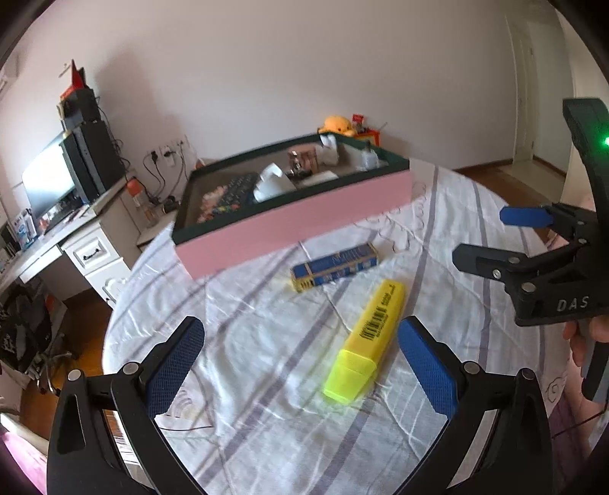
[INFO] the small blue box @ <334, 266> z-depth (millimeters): 198
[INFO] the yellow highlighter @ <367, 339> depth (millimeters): 138
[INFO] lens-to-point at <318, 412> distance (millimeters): 117
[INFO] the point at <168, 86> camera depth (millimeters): 871
